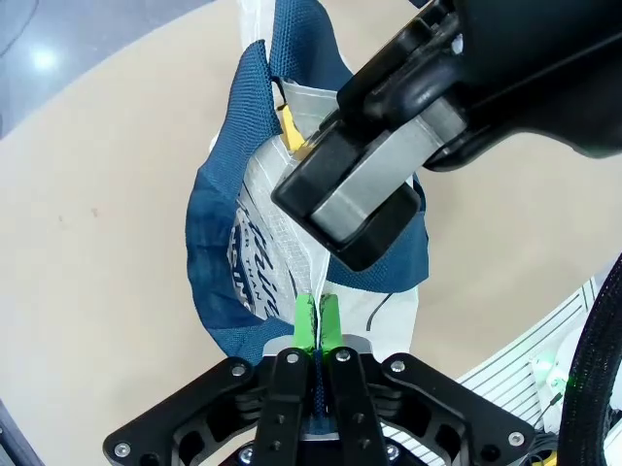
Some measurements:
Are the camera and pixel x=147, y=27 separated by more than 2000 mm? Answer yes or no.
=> No.
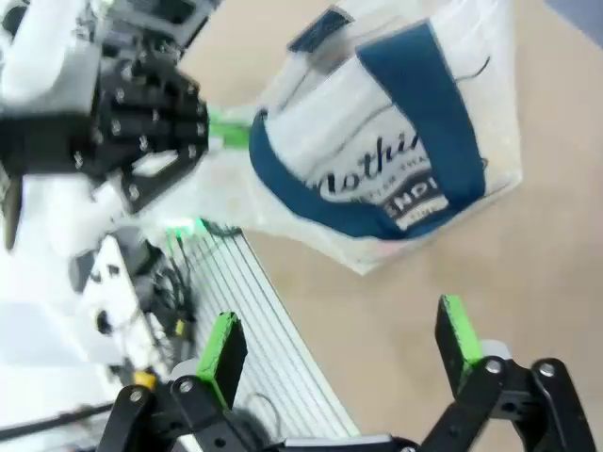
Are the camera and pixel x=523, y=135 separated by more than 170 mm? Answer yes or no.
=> Yes.
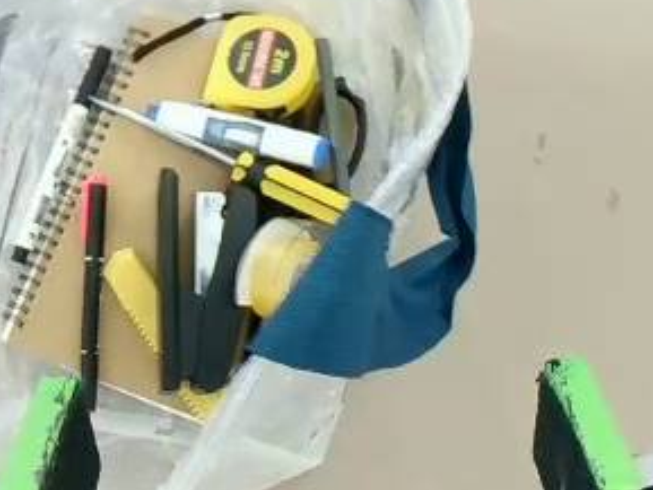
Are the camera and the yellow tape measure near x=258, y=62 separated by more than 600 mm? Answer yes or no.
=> No.
